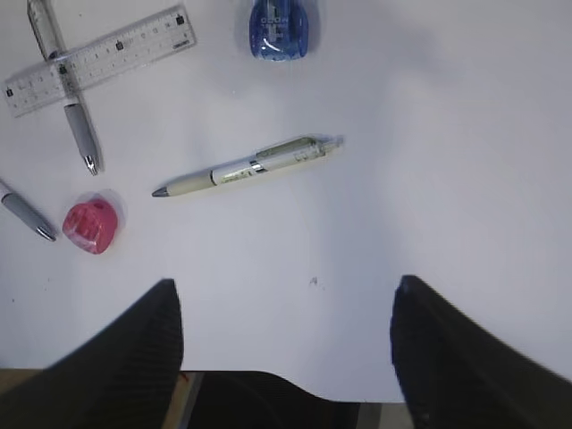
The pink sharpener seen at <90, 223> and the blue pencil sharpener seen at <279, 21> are twenty-one centimetres apart.
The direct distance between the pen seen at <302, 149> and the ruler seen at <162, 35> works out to thirteen centimetres.
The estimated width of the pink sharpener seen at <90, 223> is four centimetres.
